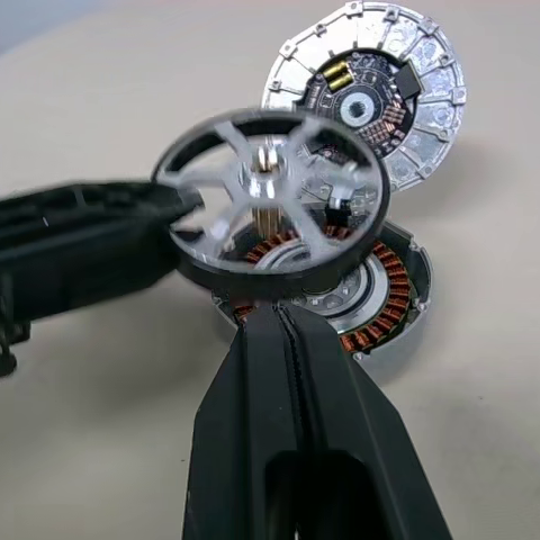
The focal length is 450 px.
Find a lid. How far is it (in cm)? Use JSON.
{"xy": [376, 68], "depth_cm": 20.4}
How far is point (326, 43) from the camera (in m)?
0.207
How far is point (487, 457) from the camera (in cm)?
15.4
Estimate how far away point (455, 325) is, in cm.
19.3
